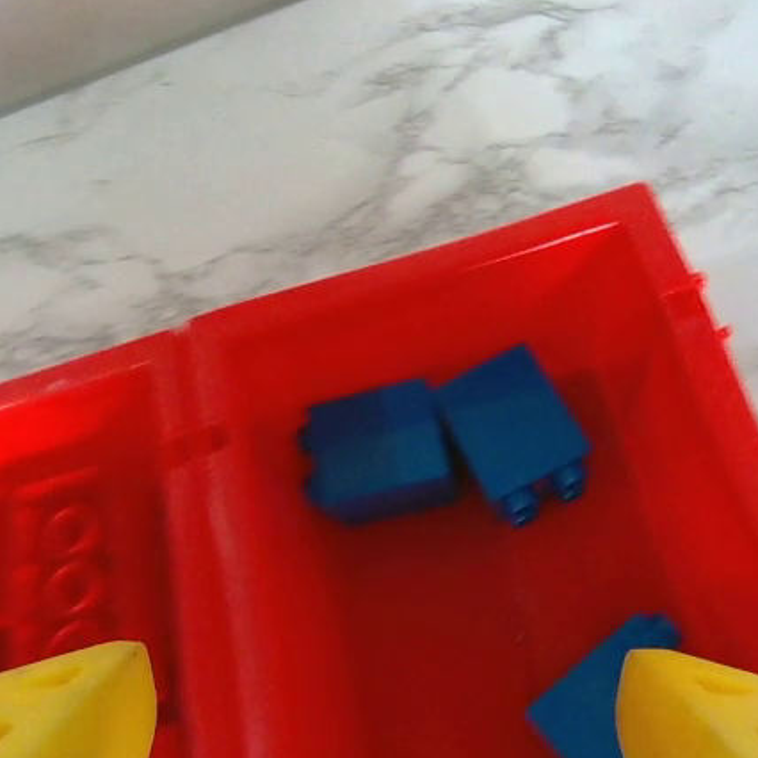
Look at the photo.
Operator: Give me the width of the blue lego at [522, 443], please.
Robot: I'd say 3.1cm.
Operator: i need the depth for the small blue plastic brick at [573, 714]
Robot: Estimated at 16.9cm.
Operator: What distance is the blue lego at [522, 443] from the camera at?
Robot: Approximately 19.5cm.
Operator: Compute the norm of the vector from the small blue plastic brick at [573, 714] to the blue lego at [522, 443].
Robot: About 7.0cm.
